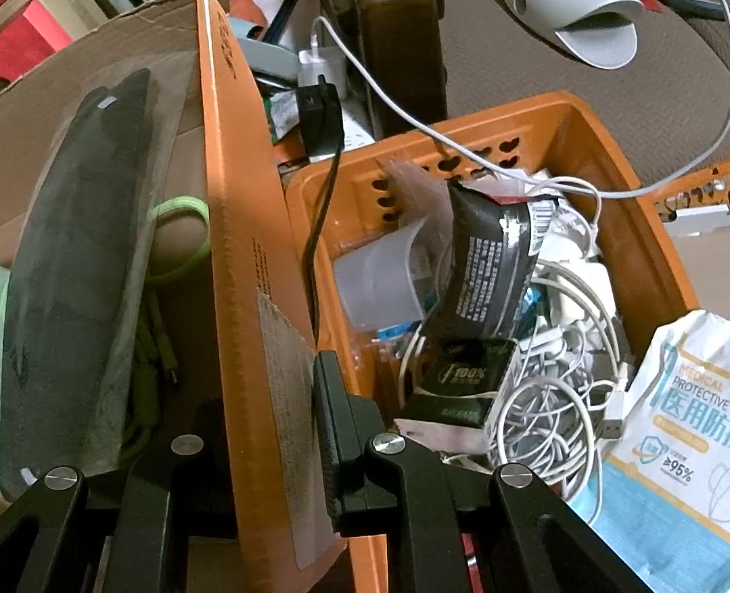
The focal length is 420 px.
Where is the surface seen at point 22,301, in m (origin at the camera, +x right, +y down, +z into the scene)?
(-0.147, 0.006, 0.137)

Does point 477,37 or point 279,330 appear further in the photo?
point 477,37

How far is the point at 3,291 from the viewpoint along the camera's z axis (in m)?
0.161

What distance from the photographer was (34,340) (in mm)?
131

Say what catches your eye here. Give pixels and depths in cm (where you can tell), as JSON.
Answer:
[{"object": "brown sofa", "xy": [532, 53], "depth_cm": 44.8}, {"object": "small black carton", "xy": [465, 377], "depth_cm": 23.4}, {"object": "white-and-blue protective mask packet", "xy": [701, 458]}, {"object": "white curved gadget", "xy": [573, 5], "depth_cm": 37.8}, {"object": "translucent cup", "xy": [377, 282], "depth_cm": 26.1}, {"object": "lime green cable", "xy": [177, 242]}]

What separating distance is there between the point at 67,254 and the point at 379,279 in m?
0.178

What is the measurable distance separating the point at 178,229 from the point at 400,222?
175mm

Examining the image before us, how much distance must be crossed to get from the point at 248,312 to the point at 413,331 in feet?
0.711

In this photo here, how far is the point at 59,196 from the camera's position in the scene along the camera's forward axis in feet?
0.478

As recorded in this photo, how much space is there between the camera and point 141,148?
0.144 metres

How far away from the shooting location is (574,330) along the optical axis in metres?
0.255

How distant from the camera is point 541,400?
0.233 metres

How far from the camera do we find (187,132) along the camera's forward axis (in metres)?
0.231

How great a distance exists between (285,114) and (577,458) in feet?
1.453

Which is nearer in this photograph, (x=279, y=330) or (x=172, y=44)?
(x=279, y=330)

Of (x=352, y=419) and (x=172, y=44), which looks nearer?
(x=352, y=419)

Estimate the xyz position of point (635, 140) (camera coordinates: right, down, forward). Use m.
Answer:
(0.321, -0.163, 0.382)

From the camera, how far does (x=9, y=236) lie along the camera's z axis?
0.233 meters
